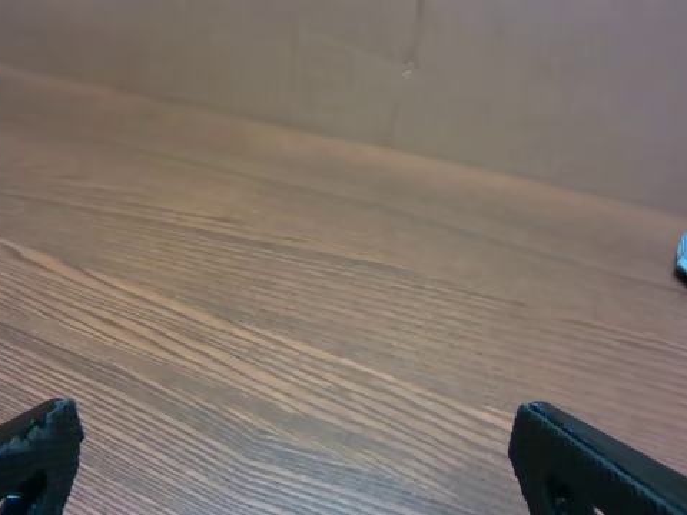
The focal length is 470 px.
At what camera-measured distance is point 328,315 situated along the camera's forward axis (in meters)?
0.354

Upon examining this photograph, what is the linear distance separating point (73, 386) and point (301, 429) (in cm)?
14.2

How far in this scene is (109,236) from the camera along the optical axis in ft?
1.290

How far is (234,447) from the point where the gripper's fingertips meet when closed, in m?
0.186

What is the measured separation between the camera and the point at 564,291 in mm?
420

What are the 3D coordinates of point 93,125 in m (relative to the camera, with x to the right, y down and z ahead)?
(-0.326, -0.173, 0.574)

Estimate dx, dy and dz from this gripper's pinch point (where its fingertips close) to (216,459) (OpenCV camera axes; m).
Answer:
(-0.060, 0.077, 0.155)

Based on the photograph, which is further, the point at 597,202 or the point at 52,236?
the point at 597,202

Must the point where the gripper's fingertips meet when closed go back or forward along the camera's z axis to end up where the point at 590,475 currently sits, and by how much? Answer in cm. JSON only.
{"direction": "back", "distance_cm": 1.9}

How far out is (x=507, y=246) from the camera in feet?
1.529

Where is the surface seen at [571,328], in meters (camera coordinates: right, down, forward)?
(0.176, 0.055, 0.381)

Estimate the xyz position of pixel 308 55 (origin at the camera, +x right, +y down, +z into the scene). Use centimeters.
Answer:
(-4.6, -26.0, 59.3)

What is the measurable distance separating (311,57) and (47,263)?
407 millimetres

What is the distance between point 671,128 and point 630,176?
0.062 m

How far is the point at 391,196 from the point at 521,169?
189 mm

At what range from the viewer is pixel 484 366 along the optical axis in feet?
1.098

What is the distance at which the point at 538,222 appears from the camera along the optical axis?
0.514 m

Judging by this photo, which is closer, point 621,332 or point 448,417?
point 448,417

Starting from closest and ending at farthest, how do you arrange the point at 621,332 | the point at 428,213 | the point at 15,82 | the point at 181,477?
1. the point at 181,477
2. the point at 621,332
3. the point at 428,213
4. the point at 15,82

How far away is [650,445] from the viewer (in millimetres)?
303

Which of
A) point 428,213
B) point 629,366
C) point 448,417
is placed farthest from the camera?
point 428,213

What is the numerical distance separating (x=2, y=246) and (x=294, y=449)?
30.2 centimetres

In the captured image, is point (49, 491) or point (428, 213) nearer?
point (49, 491)

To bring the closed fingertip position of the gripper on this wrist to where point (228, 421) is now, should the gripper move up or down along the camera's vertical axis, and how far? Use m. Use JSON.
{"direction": "down", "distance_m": 0.063}

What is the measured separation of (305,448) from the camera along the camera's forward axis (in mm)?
264

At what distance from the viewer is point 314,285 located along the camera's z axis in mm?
380

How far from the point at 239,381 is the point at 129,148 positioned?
14.67 inches
